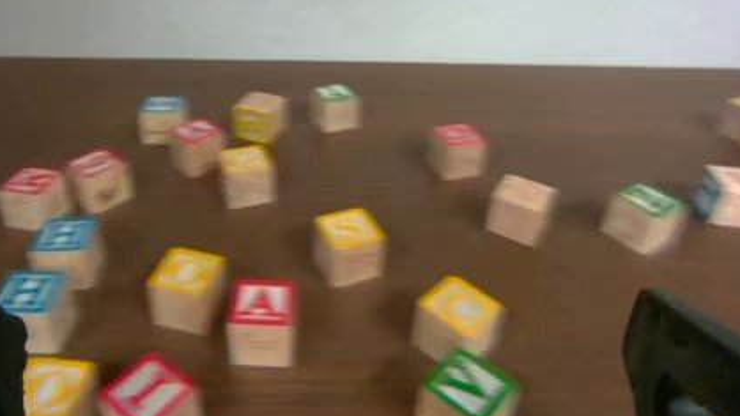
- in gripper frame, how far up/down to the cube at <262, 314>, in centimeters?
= down: 13.2
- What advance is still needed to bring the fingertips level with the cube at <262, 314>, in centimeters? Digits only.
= 14.3
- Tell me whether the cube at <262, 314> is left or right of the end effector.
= left
